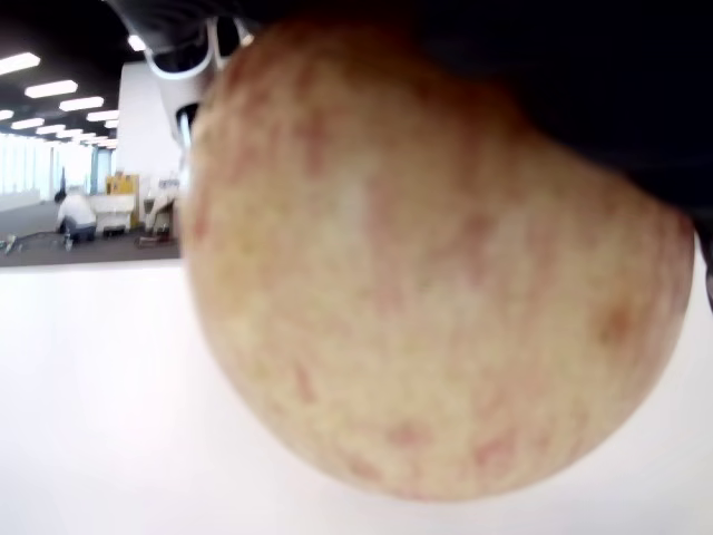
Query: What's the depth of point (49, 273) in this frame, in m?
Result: approximately 0.448 metres
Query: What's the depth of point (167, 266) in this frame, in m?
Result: approximately 0.476 metres
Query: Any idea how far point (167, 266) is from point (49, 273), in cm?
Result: approximately 15.6 centimetres
